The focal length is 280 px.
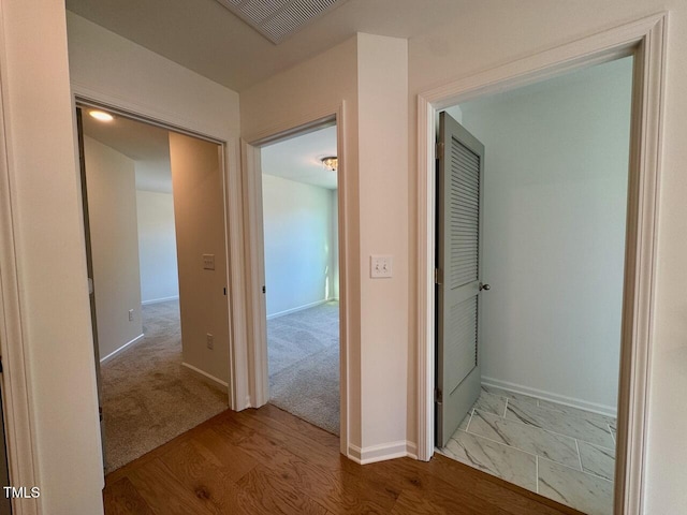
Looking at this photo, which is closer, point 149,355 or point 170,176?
point 149,355

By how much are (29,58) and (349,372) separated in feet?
5.82

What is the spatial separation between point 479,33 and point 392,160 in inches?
26.7

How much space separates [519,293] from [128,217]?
168 inches

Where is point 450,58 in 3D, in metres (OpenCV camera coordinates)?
(0.54, -1.00, 1.40)

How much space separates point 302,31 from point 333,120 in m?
0.44

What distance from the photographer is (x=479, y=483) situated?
4.82ft

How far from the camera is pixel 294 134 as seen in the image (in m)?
1.82

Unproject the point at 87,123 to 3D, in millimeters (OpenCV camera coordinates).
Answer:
(-2264, -1182, 2461)

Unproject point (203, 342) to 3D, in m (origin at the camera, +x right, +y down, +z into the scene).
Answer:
(-1.27, 0.77, 2.53)

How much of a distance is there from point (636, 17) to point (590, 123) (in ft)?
3.81

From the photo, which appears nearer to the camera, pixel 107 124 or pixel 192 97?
pixel 192 97

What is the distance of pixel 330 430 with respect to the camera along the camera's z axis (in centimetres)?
189

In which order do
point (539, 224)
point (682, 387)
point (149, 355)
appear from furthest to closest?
point (149, 355)
point (539, 224)
point (682, 387)

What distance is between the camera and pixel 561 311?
2123 millimetres

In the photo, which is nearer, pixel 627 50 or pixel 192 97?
pixel 627 50

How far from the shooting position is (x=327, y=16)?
4.39ft

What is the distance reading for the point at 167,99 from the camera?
5.52 ft

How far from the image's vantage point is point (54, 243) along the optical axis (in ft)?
2.84

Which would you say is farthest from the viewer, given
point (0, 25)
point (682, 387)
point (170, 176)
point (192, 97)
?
point (170, 176)

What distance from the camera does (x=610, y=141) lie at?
1.91m

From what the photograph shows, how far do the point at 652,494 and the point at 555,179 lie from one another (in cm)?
185

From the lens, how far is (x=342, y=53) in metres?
1.52
